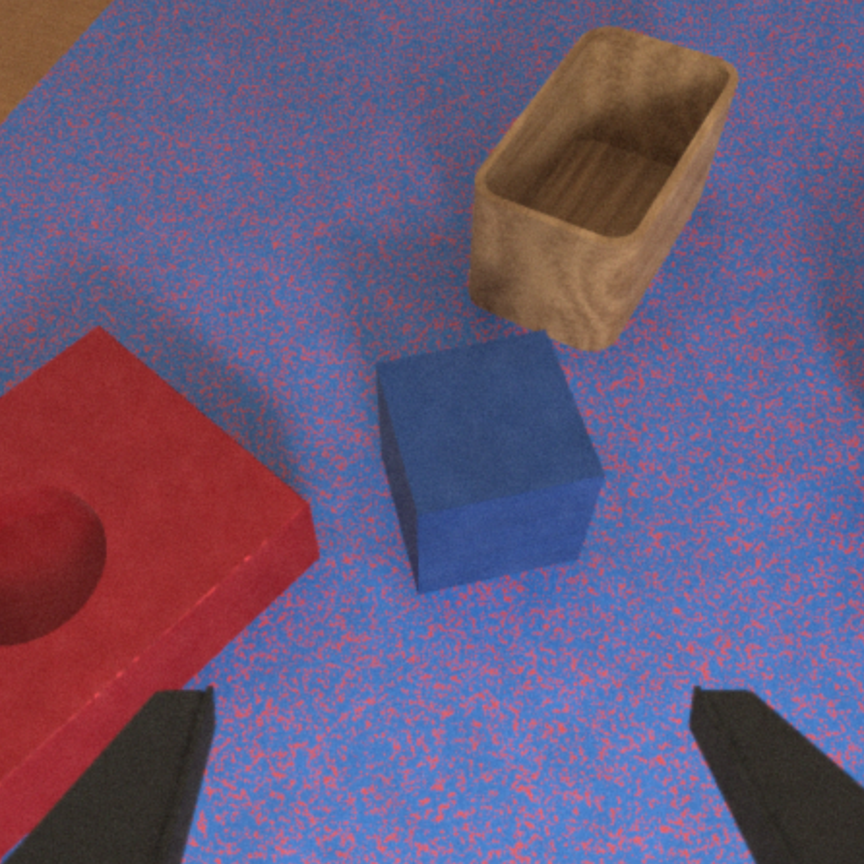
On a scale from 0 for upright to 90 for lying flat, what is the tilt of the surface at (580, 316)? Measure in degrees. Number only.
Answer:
0
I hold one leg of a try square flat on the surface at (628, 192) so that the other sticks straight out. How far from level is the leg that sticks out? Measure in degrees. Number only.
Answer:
90
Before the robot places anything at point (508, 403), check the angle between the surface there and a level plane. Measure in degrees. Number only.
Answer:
0
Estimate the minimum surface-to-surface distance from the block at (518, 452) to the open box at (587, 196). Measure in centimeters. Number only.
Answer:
3
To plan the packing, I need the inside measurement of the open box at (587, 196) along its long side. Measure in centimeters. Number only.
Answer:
9
